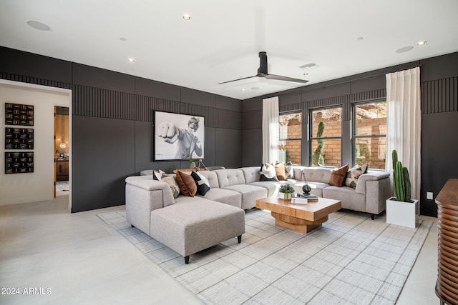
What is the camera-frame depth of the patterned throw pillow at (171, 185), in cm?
347.3
